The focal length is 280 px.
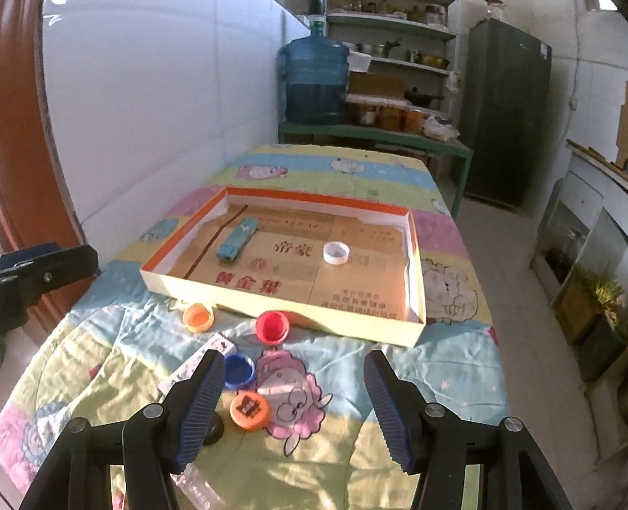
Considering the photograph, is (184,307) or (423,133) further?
(423,133)

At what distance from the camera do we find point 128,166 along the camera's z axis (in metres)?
0.344

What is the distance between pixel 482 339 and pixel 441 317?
54 millimetres

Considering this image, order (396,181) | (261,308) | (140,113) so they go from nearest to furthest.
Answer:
(261,308)
(140,113)
(396,181)

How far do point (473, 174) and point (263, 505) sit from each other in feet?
7.306

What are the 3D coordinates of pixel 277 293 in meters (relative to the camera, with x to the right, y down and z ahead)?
(-0.038, 0.040, 0.292)

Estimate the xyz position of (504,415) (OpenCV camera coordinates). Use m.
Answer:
(0.175, 0.137, 0.177)

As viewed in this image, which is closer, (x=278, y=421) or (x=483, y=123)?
(x=278, y=421)

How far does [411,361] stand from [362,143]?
156.8 cm

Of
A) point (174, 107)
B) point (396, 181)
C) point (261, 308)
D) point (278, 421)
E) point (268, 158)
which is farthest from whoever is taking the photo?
point (268, 158)

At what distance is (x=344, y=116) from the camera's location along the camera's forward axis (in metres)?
1.083

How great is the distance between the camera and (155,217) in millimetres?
426

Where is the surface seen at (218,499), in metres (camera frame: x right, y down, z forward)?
(-0.057, 0.149, 0.116)

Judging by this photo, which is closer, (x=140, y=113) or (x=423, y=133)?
(x=140, y=113)

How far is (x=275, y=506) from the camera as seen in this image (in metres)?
0.127

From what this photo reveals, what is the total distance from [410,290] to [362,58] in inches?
54.31

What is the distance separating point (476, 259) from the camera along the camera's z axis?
1286 mm

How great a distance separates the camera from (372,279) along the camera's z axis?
31.5cm

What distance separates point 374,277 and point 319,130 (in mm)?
912

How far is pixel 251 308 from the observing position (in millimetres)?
256

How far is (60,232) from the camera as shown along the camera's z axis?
23.8 cm

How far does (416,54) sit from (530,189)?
4.512 feet

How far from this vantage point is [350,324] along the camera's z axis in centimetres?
24.0
